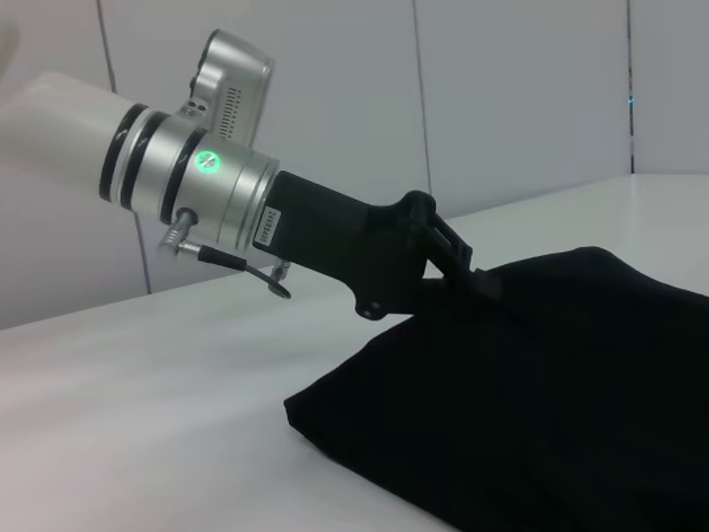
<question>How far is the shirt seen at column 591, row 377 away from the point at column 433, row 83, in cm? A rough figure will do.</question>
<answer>68</answer>
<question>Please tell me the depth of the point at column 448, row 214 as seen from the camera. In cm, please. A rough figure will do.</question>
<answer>111</answer>
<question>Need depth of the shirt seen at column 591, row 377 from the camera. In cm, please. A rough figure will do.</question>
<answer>45</answer>
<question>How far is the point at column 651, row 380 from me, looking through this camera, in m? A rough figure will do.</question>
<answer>0.45</answer>
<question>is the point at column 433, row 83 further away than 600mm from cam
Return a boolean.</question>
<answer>True</answer>
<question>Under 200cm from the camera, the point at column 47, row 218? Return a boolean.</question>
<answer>True</answer>
